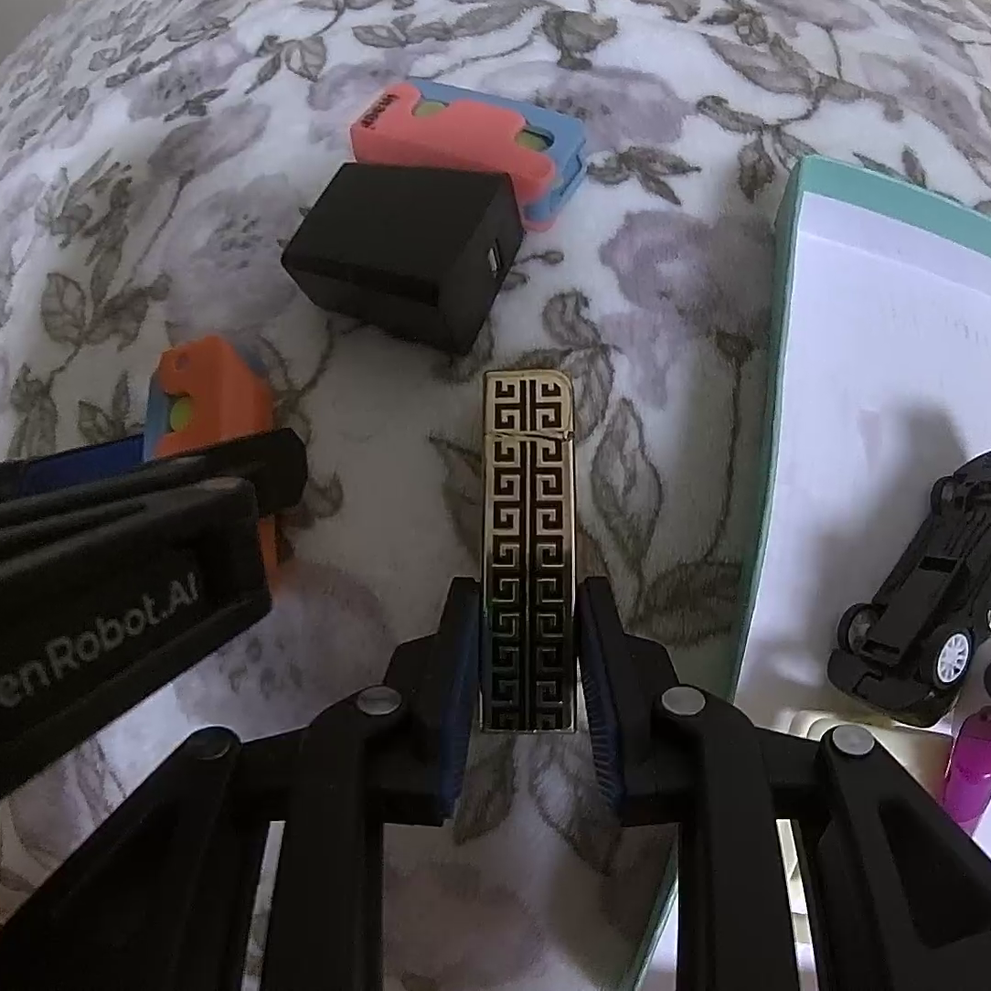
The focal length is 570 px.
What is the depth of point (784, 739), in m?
0.072
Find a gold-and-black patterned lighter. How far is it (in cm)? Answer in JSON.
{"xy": [530, 675], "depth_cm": 11.1}
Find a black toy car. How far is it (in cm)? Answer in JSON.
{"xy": [906, 646], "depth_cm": 9.1}
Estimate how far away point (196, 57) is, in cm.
21.5
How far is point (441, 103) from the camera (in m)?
0.151
